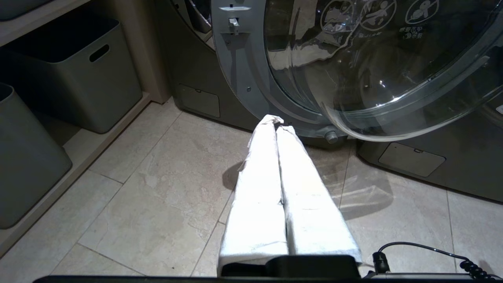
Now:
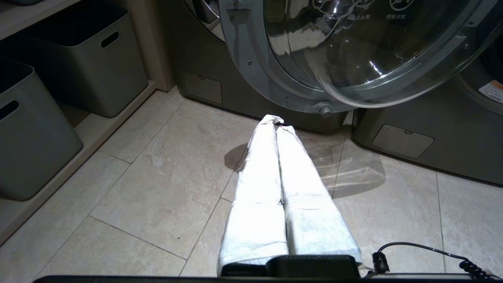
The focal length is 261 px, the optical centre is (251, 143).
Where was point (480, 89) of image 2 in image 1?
[497, 108]
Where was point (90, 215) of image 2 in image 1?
[78, 242]
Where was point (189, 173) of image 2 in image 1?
[185, 194]
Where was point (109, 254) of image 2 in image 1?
out of view
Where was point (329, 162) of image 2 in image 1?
[333, 180]
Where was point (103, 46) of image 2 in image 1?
[92, 60]
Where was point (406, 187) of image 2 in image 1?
[415, 208]
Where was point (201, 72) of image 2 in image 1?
[197, 85]
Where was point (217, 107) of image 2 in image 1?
[214, 121]
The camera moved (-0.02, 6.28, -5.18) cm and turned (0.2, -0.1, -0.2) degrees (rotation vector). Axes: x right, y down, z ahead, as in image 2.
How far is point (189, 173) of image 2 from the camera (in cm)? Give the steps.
Same point in image 1: (185, 194)
Lens distortion: small
With the camera's turn undone = (185, 194) rotated by (-0.2, 0.1, 0.2) degrees = (185, 195)
Disparity in y = 195 - 173 = 22 px
Pixels from centre = 195 - 143 = 52 px
Depth = (focal length × move down - pixels from centre × move ahead) / disparity = (261 × 6.28 - 52 × (-5.18)) / 22 = (1639.08 - (-269.36)) / 22 = 1908.44 / 22 = 86.7 cm
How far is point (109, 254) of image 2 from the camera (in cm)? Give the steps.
Same point in image 1: out of view, so can't triangulate
Estimated depth ≈ 70.6 cm
